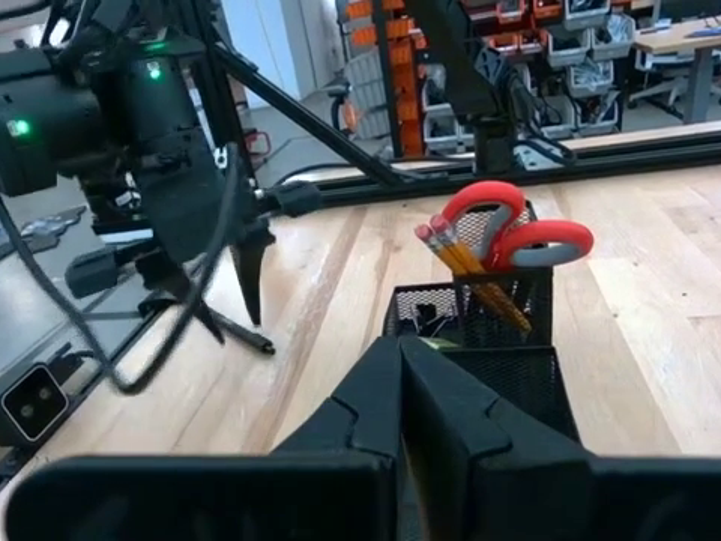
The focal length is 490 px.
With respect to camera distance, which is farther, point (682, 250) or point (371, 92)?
point (371, 92)

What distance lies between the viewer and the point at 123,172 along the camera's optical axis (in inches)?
12.01

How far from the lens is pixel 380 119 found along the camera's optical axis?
279.2 cm

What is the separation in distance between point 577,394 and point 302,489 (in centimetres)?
31.2

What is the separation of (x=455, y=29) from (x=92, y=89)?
38.9 centimetres

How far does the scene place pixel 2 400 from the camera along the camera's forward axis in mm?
324

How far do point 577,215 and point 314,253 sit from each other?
0.957 feet

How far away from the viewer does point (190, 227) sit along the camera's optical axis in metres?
0.289

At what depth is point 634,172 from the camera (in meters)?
0.603

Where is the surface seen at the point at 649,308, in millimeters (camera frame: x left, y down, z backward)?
(-217, 29, -370)

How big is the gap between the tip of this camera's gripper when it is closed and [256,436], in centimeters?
24.3

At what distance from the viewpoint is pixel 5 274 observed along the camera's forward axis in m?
3.158

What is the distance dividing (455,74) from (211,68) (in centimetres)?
32.0

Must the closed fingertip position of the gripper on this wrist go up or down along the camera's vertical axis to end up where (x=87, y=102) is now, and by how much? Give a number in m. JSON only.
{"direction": "up", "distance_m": 0.117}

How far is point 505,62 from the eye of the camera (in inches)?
22.77

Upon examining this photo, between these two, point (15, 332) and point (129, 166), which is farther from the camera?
point (15, 332)

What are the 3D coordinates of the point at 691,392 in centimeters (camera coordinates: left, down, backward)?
(-19.7, 7.3, -29.2)

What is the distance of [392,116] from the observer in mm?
2613

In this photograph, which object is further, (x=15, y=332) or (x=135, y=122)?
(x=15, y=332)

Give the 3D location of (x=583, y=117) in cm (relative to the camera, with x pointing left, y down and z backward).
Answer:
(-92.9, -63.5, -205.5)

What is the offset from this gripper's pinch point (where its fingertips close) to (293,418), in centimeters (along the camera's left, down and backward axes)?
(5.4, 8.2, -22.2)

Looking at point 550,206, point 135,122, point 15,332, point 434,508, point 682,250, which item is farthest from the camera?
point 15,332

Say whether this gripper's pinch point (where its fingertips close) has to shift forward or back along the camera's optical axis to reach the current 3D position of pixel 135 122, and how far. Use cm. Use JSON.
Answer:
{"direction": "forward", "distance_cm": 18.0}

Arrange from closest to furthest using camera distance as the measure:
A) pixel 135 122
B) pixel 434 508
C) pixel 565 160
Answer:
1. pixel 434 508
2. pixel 135 122
3. pixel 565 160

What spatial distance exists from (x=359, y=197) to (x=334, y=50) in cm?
474.8

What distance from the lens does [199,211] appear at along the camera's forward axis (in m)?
0.290

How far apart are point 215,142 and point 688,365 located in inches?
23.75
